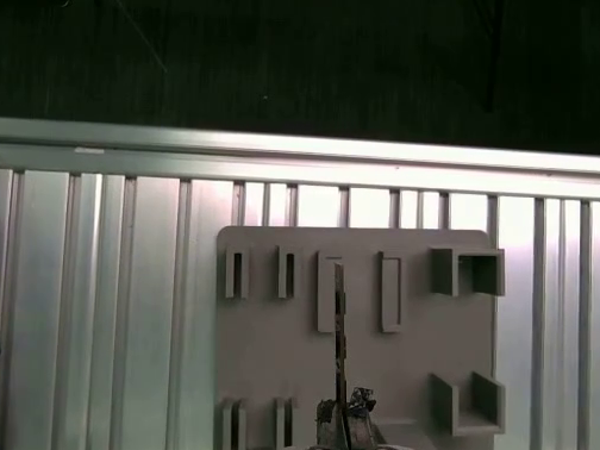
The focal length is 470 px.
What depth does the camera see the flat grey plastic tray at <408, 361> at? (Unit: cm)
Answer: 35.1
how far the spot at <457, 180> from the flat grey plastic tray at <408, 361>
(Unit: cm)
Answer: 14.4
In this picture, how far from the camera is the spot at <236, 98>? (Unit: cm)
Answer: 117.1
The spot at <457, 180> is how far from the camera? (Unit: cm)
Answer: 36.6
Please report the distance between the lens and the spot at <572, 133>. (Unit: cm)
Answer: 122.8
How far away does the spot at <386, 242> sit from the point where this was shot? (Unit: cm)
Answer: 35.3
